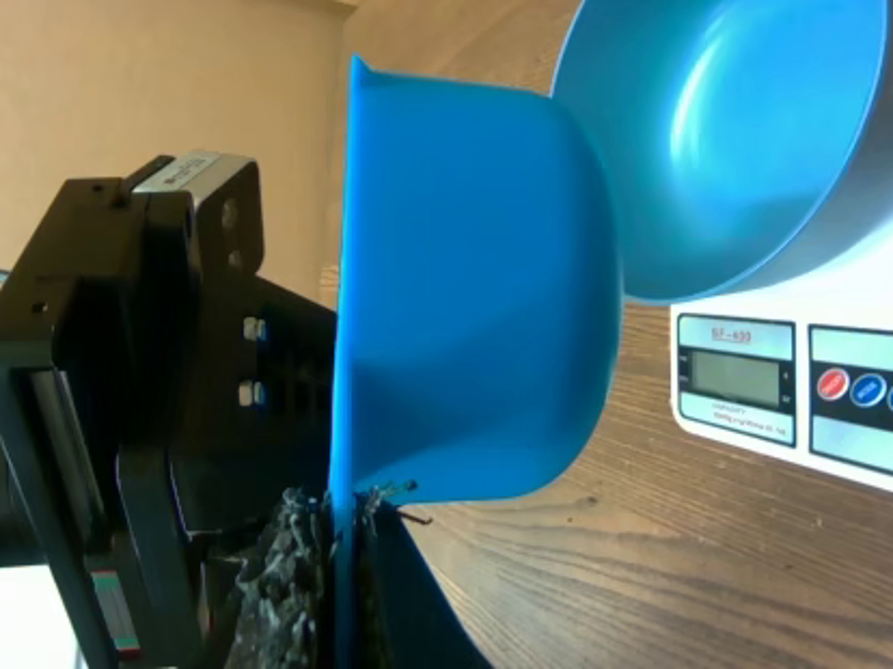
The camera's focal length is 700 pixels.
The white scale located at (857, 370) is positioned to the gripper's right.
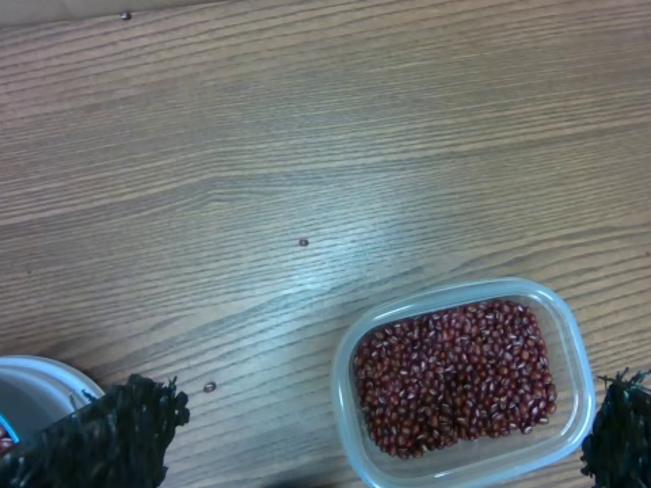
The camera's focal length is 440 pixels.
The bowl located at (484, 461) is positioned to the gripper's right.
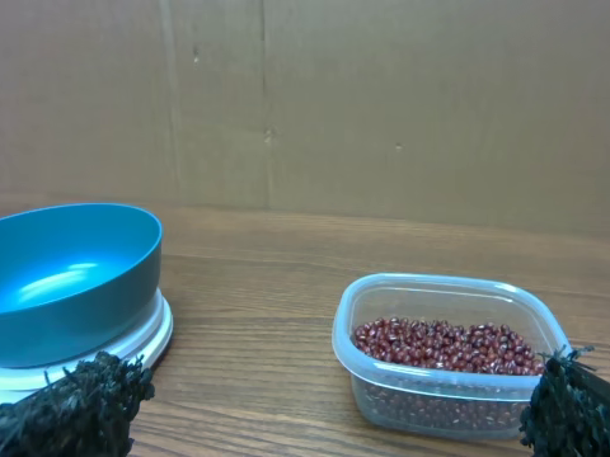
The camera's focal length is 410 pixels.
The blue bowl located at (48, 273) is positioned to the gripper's left.
